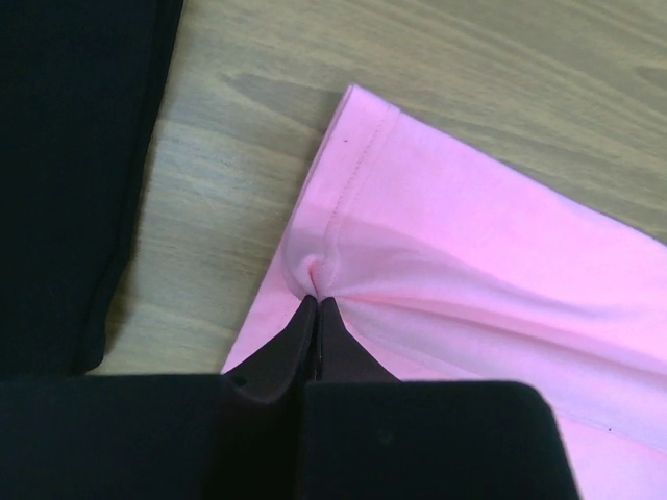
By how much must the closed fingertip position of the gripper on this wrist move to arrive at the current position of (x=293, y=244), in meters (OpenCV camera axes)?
(-0.014, -0.022, 0.038)

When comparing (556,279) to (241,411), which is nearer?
(241,411)

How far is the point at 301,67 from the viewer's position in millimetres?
176

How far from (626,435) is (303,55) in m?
0.281

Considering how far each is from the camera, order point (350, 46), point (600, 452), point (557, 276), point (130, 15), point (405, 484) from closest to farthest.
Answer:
point (405, 484) < point (130, 15) < point (350, 46) < point (557, 276) < point (600, 452)

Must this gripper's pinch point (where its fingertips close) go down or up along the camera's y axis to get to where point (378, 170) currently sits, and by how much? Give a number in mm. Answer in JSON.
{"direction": "up", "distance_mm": 56}

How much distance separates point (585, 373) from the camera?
228 millimetres

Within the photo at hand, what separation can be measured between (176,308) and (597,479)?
26.7 centimetres

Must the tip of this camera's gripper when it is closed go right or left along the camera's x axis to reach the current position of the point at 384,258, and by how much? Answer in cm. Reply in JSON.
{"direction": "right", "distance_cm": 2.9}

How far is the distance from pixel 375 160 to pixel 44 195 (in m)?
0.136

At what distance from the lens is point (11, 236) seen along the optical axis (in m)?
0.157

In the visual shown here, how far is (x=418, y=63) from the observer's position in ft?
0.600

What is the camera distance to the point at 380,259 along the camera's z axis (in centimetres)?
19.6

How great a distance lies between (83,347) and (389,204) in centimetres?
14.6

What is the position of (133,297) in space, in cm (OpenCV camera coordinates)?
(-9.3, 1.9, 18.7)

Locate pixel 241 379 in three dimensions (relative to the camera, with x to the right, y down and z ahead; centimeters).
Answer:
(-1.7, 2.3, 7.5)

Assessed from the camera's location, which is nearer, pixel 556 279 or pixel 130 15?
pixel 130 15

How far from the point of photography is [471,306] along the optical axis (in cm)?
20.8

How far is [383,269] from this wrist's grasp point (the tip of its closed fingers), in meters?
0.055

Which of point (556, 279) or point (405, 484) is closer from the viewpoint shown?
point (405, 484)

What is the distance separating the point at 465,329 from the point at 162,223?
0.517 ft

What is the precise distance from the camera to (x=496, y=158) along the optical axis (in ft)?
0.648

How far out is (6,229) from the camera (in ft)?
0.511

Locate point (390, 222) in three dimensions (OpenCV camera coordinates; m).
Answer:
(0.026, -0.016, 0.195)

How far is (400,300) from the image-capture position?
0.201 meters

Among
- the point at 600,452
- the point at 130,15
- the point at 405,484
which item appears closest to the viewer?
the point at 405,484

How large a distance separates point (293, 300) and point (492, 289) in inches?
4.00
